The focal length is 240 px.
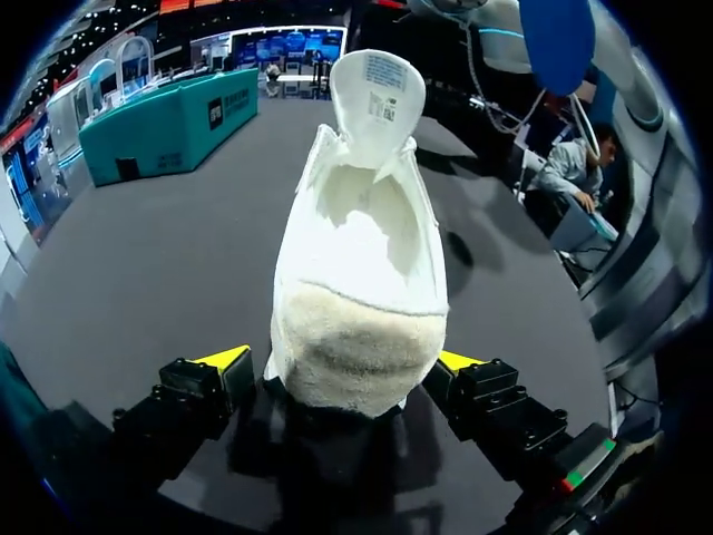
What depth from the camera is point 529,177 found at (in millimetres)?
1230

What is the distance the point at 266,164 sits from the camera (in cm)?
31.8

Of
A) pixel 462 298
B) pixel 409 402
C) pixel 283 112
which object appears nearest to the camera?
pixel 409 402

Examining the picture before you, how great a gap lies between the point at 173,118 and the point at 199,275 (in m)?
0.252

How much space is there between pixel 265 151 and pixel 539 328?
468mm

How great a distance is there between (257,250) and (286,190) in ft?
0.344

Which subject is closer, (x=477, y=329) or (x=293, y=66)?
(x=477, y=329)

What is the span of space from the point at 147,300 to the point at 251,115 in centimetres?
53.2

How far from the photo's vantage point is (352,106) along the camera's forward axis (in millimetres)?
142

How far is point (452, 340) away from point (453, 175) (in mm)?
332

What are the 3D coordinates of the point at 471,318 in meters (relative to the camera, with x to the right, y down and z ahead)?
(0.113, 0.048, 0.190)

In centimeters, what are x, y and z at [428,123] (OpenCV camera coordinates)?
(27.5, -48.7, 66.7)

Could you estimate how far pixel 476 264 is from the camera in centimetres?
23.6

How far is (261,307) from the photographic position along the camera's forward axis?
173 millimetres

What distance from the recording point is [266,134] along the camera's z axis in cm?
40.8

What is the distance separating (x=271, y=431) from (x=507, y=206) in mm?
464

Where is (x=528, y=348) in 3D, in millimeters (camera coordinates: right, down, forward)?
(180, 82, 172)

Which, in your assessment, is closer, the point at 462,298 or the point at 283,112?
the point at 462,298

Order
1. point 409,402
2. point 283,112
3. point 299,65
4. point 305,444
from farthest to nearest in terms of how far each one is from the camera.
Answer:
1. point 299,65
2. point 283,112
3. point 409,402
4. point 305,444

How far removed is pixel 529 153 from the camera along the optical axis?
3.702 feet

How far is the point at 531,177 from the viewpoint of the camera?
1220 millimetres

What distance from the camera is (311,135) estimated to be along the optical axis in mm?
416

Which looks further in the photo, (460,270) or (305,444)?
(460,270)
